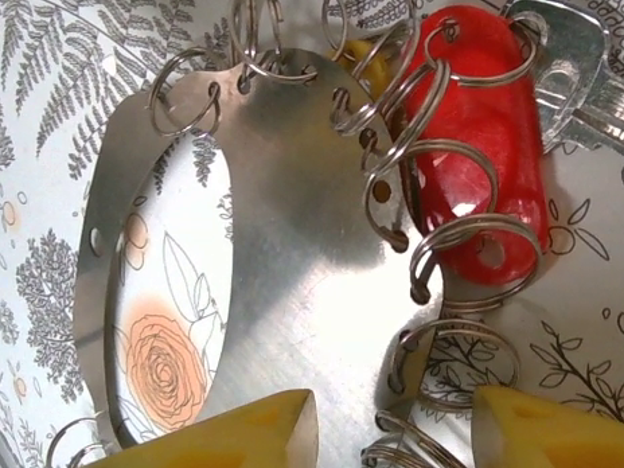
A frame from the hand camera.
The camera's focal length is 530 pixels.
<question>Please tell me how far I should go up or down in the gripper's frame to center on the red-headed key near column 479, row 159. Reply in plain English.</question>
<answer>That's 4.3 cm up, gripper frame.</answer>
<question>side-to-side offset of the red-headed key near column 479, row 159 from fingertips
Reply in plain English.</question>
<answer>Something like 1.4 cm right.</answer>
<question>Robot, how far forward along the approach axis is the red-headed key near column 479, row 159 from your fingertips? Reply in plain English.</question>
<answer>1.4 cm forward.</answer>
